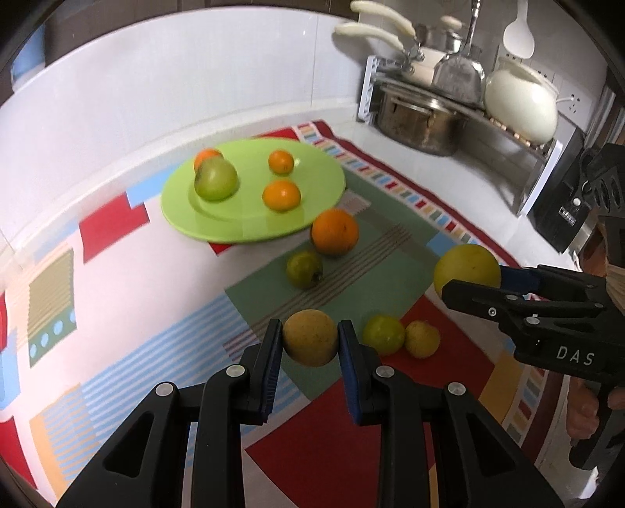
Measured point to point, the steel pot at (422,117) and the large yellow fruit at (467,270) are 365 mm apart.
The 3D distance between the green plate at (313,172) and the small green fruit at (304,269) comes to 161 mm.
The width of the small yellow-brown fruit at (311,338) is 26 mm.
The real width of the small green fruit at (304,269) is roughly 29 mm.
